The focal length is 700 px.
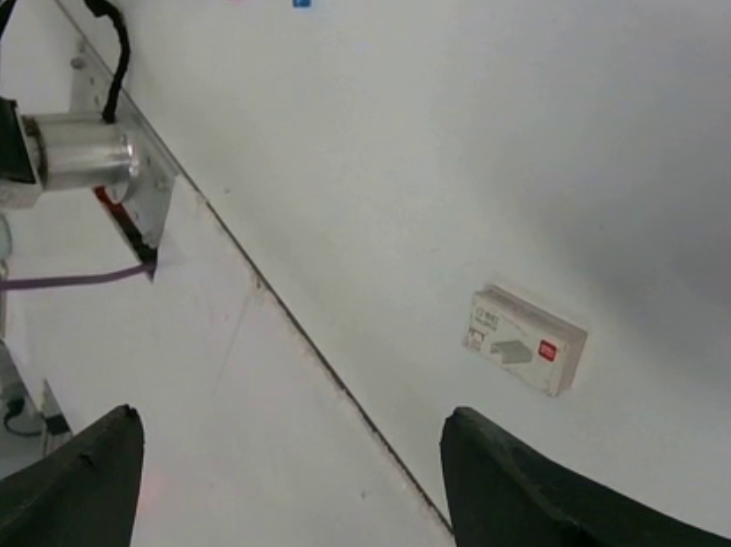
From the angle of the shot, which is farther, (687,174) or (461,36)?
(461,36)

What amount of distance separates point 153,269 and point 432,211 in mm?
339

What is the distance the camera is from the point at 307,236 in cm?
45.6

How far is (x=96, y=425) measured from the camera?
12.6cm

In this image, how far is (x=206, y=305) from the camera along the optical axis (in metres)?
0.566

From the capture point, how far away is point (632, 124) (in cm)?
29.1

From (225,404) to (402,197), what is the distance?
27.4 centimetres

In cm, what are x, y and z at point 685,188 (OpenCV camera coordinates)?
(12.2, -3.2, 28.0)

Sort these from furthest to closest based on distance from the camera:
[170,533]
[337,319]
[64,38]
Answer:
[170,533] → [64,38] → [337,319]

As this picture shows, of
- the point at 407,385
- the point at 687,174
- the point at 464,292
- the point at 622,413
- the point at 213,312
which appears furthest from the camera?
the point at 213,312

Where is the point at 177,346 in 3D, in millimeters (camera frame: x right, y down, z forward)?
(-171, 66, 618)

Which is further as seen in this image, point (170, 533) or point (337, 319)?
point (170, 533)

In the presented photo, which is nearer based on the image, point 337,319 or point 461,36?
point 461,36

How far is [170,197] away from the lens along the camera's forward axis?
0.575 meters

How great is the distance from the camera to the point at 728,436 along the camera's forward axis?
0.930ft

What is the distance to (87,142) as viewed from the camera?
0.577 m

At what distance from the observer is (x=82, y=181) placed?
590 mm

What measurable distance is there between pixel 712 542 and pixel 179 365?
584 mm

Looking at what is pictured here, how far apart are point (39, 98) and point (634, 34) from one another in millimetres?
663

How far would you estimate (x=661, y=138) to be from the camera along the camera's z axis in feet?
0.930

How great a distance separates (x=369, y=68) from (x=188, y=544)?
1.726 feet

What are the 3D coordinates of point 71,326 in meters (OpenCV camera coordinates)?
(-0.362, 0.065, 0.827)

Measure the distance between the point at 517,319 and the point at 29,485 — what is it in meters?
0.267
